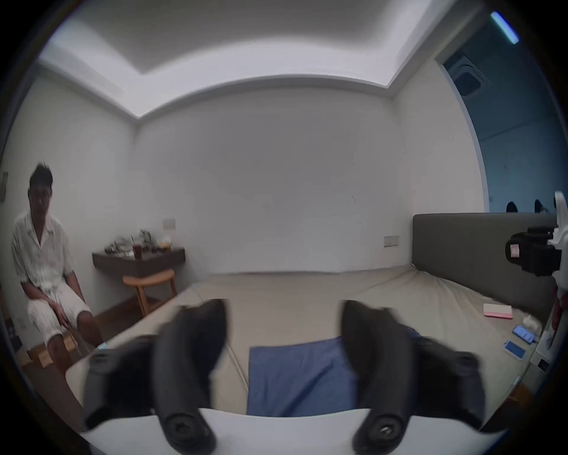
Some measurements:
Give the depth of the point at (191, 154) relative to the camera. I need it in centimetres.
144.4 cm
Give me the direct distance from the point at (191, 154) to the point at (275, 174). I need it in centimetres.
91.9 cm
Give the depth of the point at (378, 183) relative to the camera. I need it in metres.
1.391 m
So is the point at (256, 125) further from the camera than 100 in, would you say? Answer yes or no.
no
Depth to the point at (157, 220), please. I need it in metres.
1.498 m
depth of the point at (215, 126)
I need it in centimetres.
142.0 cm
